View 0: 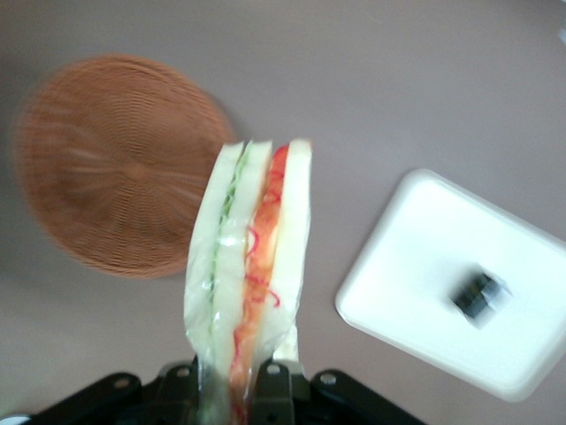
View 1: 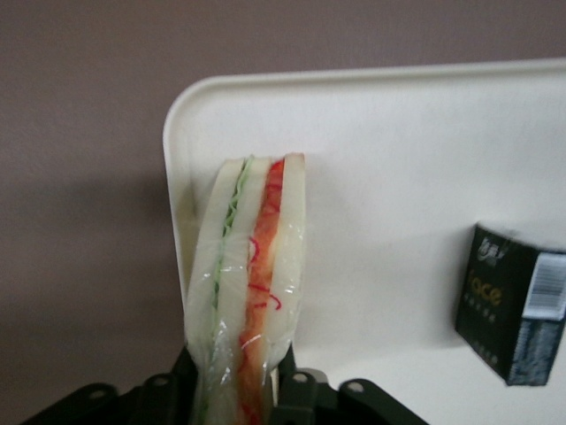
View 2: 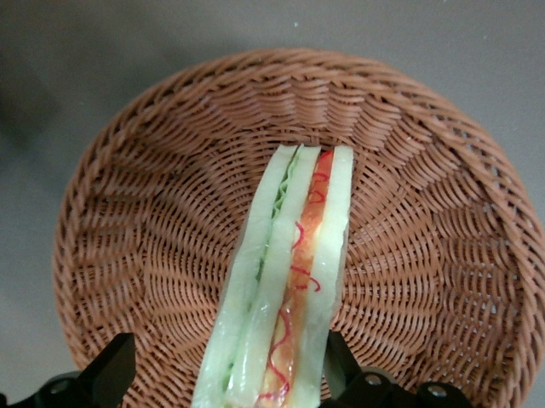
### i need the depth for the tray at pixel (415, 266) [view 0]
54.5 centimetres

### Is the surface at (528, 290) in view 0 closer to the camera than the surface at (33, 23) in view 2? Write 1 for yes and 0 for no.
0

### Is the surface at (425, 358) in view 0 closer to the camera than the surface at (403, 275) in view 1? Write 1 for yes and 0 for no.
0

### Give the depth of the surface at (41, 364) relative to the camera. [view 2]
29.9 centimetres

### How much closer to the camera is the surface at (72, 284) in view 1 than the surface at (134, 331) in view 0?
34.9 centimetres

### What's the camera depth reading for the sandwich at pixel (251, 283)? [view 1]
13.0 centimetres

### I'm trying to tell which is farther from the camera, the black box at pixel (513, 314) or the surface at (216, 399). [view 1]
the black box at pixel (513, 314)

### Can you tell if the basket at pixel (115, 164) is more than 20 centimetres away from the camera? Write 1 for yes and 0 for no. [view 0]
1

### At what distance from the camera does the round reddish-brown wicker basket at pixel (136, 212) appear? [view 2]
23.3 centimetres

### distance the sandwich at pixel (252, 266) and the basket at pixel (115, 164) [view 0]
43.2 centimetres

